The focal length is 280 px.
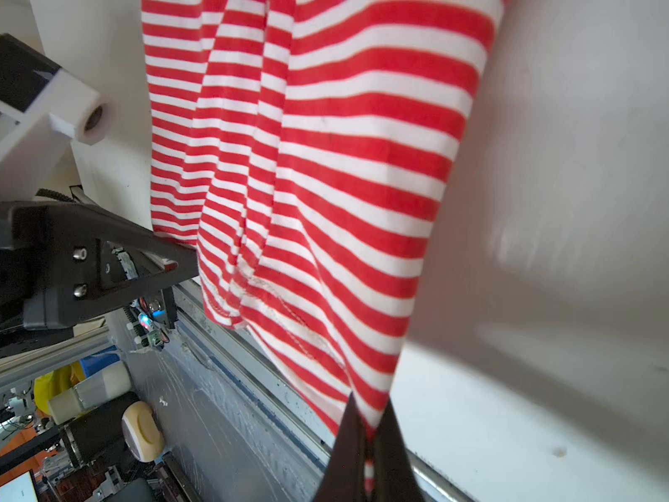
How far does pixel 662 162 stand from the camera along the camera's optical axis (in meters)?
0.055

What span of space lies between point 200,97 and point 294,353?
0.427ft

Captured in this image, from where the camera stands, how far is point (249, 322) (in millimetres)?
159

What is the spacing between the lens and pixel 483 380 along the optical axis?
0.102 metres

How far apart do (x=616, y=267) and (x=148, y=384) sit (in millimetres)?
678

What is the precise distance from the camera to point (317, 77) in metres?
0.089

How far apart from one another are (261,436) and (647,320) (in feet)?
0.893

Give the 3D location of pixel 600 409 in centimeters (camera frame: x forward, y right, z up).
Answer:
(7.8, 8.2, -4.6)

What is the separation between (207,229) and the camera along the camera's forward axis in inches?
7.24

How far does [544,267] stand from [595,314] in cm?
1.8

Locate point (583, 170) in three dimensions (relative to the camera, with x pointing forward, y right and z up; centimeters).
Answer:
(6.5, 6.5, 2.0)

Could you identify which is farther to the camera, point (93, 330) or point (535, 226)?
point (93, 330)

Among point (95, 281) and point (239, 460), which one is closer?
point (95, 281)

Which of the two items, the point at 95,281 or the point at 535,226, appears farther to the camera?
the point at 95,281

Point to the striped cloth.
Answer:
(327, 174)

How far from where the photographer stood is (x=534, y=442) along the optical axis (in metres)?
0.095

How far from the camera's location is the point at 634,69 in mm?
54

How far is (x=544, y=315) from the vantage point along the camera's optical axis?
0.269 ft
